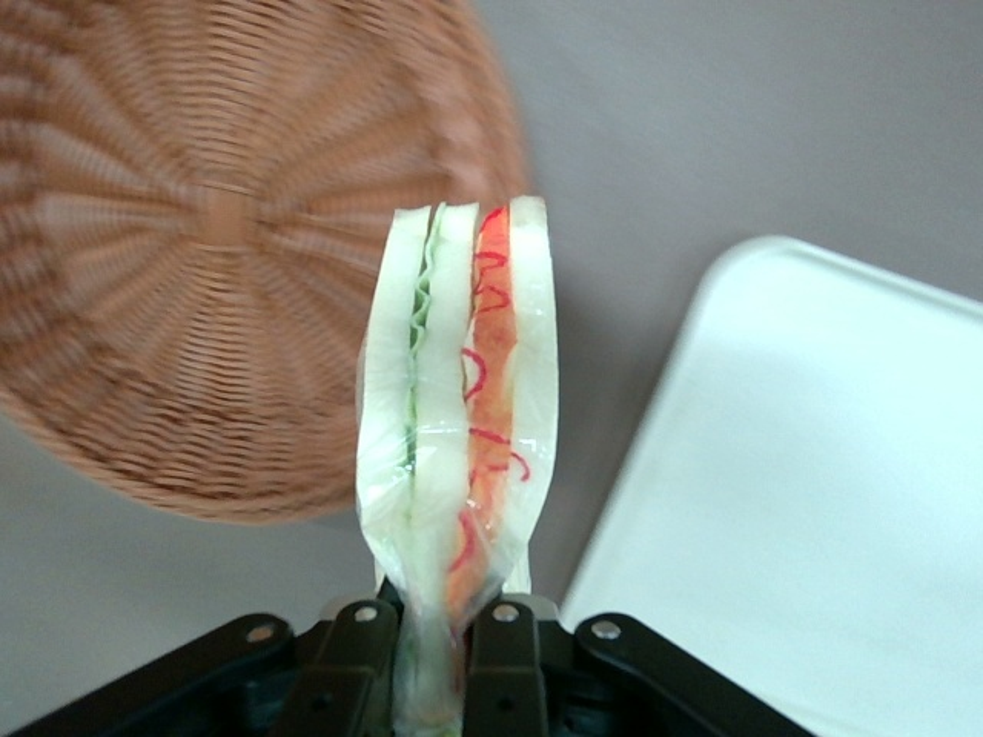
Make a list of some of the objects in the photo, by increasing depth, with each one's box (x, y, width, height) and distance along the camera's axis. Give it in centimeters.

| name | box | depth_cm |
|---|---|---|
| brown wicker basket | [0, 0, 525, 522] | 29.2 |
| white plastic tray | [564, 238, 419, 499] | 31.9 |

